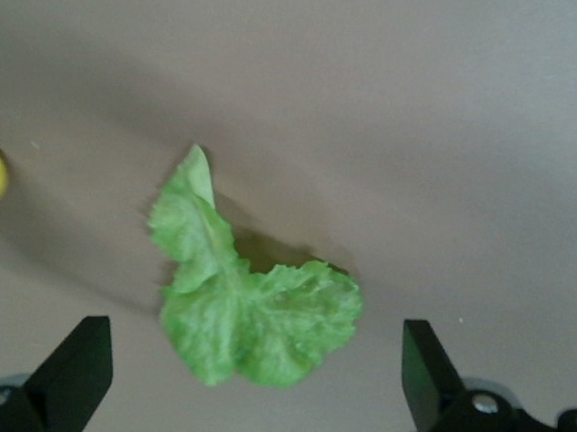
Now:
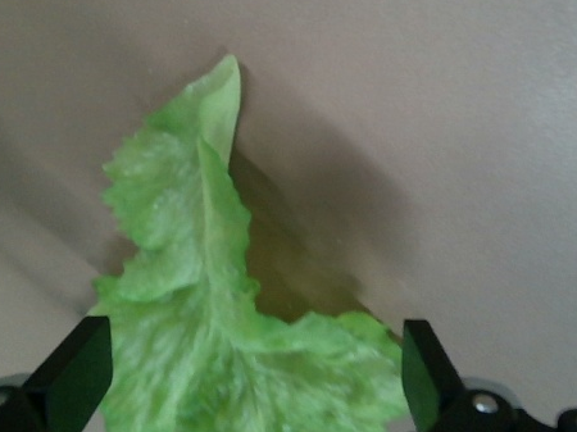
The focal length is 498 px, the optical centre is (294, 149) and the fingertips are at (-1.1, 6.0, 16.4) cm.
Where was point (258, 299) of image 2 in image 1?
[250, 268]
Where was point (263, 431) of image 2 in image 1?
[283, 348]
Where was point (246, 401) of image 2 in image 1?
[268, 333]
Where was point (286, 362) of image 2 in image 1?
[283, 303]
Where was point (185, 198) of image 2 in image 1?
[196, 227]
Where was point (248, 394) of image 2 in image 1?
[267, 329]
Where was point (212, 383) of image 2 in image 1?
[245, 331]
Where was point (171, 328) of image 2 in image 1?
[211, 302]
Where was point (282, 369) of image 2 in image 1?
[282, 308]
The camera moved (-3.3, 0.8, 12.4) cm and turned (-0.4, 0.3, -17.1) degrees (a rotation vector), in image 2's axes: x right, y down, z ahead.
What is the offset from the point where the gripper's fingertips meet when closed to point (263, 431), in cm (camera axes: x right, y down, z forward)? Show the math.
Match in image 1: (283, 348)
Lens distortion: small
Corrected for the turn = (283, 348) rotated by (0.4, -0.3, 17.1) degrees = (223, 332)
Shift in y = 332 - 431 = -99 px
Pixels from centre = 332 - 149 = 183 px
Depth = (focal length * move down - pixels from centre * move ahead) / shift = (498 * 0.8 - 183 * 12.4) / (-99) = (398.4 - 2269.2) / (-99) = -1870.8 / (-99) = 18.9 cm
Right of the camera = (x - centre x) * depth / focal length = (263 - 294) * 18.9 / 498 = -1.2 cm
Down from the camera = (y - centre y) * depth / focal length = (431 - 149) * 18.9 / 498 = 10.7 cm
From the fingertips = (right, down, depth) - fingertips = (-1.2, 10.7, 18.9) - (-1.1, 6.0, 16.4) = (-0.1, 4.7, 2.5) cm
Would closing now pinch that exact spot? no
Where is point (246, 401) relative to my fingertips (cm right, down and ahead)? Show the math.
Match in image 1: (268, 333)
Lens distortion: small
Corrected for the turn = (268, 333) rotated by (0.4, -0.3, 17.1) degrees = (213, 313)
Shift in y = 313 - 401 = -88 px
Pixels from centre = 313 - 149 = 164 px
Depth = (focal length * move down - pixels from centre * move ahead) / shift = (498 * 0.8 - 164 * 12.4) / (-88) = (398.4 - 2033.6) / (-88) = -1635.2 / (-88) = 18.6 cm
Right of the camera = (x - centre x) * depth / focal length = (246 - 294) * 18.6 / 498 = -1.8 cm
Down from the camera = (y - centre y) * depth / focal length = (401 - 149) * 18.6 / 498 = 9.4 cm
From the fingertips = (right, down, depth) - fingertips = (-1.8, 9.4, 18.6) - (-1.1, 6.0, 16.4) = (-0.7, 3.4, 2.2) cm
Would closing now pinch that exact spot? no
